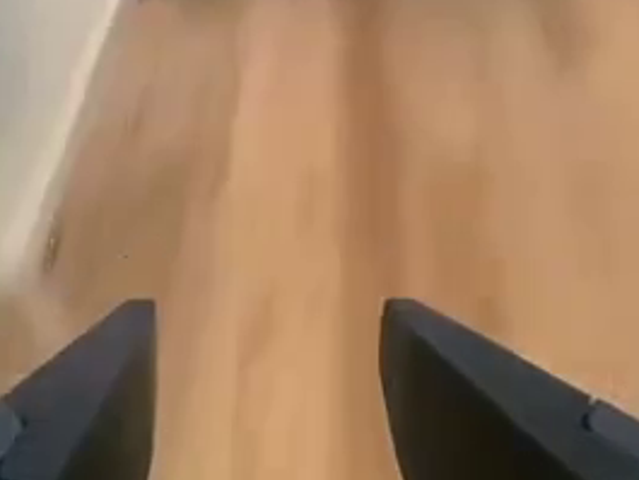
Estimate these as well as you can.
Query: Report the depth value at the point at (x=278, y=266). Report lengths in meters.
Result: Roughly 0.428m from the viewpoint.
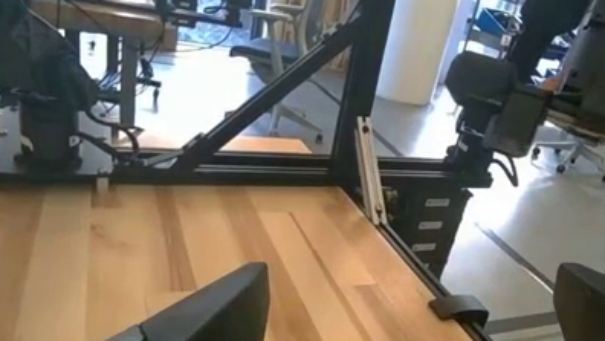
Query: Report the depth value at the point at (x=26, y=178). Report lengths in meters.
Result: Roughly 0.573m from the viewpoint.
